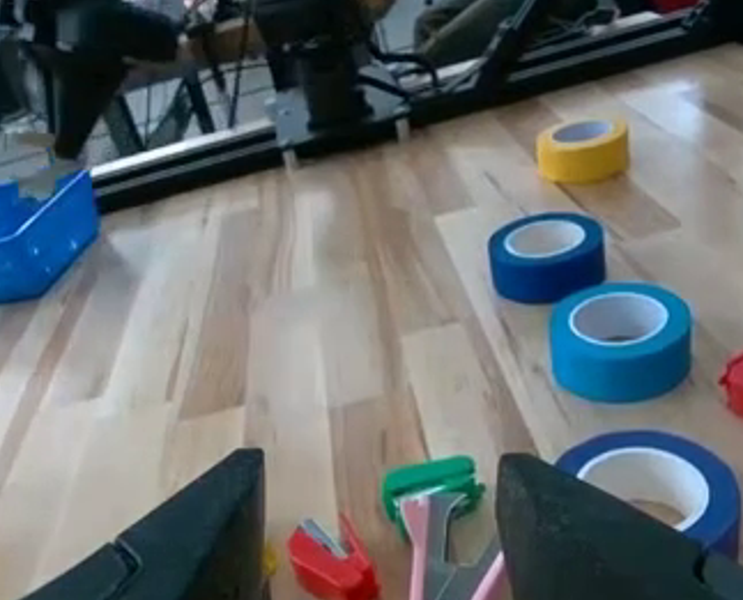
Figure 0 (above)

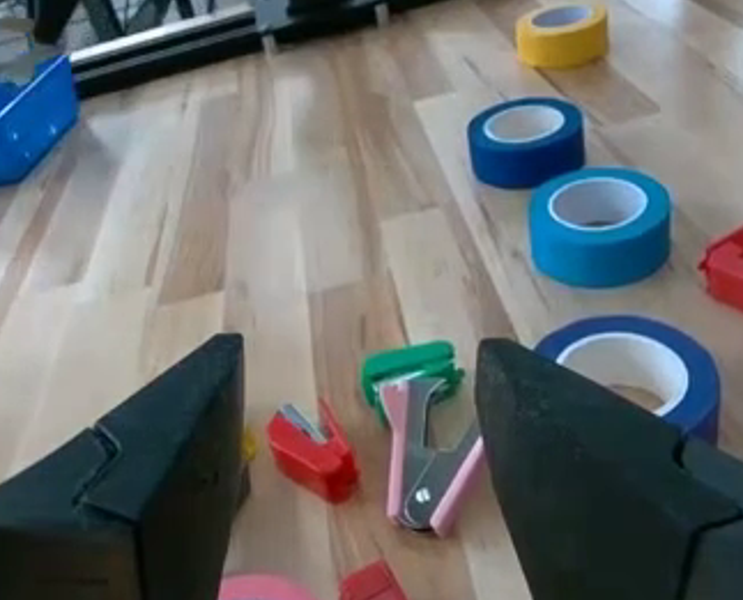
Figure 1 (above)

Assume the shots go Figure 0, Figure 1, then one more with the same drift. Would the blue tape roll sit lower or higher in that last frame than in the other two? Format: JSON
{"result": "higher"}
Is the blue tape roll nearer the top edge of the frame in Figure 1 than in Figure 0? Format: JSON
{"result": "yes"}
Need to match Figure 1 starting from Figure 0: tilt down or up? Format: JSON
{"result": "down"}
